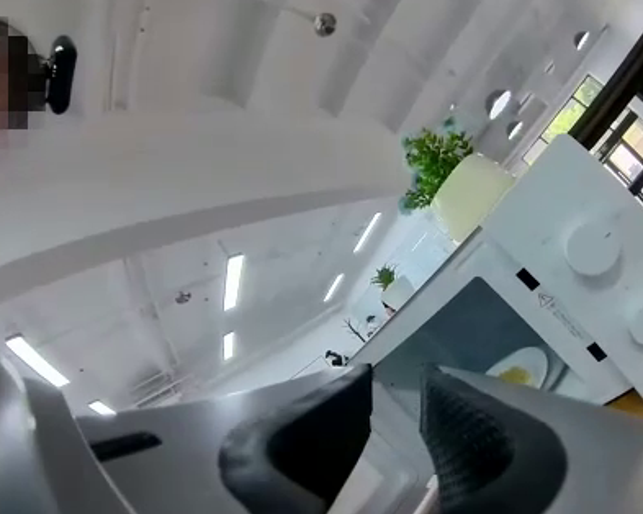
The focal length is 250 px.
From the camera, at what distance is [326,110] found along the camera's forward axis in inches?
112.54

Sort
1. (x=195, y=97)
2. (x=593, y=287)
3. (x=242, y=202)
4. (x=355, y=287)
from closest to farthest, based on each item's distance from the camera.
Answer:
(x=593, y=287) → (x=242, y=202) → (x=195, y=97) → (x=355, y=287)

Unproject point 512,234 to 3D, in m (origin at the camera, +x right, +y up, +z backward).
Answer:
(0.136, 0.015, -0.142)

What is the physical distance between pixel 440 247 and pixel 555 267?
5026 mm

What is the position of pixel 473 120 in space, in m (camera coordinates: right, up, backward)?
(2.795, 2.699, -3.726)

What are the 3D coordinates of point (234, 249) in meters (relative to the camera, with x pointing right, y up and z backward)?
(-1.224, 0.097, -3.571)

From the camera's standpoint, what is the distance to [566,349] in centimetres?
14.6

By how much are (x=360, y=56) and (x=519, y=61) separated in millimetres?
3321

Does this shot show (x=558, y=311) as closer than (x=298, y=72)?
Yes

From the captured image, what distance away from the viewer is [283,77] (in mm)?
2329

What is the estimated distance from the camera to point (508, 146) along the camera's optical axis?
4.124 m

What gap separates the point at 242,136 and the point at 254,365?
4.608m

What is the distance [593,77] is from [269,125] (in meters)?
6.271

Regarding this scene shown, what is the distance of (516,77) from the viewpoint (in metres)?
3.068

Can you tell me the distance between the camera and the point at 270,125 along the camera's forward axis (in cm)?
238.1

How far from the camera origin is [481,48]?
2607mm

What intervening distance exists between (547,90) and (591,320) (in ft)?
22.149

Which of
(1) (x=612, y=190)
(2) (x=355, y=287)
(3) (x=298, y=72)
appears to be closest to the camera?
(1) (x=612, y=190)

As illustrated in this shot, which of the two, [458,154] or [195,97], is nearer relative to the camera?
[458,154]

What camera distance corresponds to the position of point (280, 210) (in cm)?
190.5

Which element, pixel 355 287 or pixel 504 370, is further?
pixel 355 287

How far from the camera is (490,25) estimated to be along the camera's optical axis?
90.43 inches

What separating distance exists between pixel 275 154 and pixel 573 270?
2277 millimetres
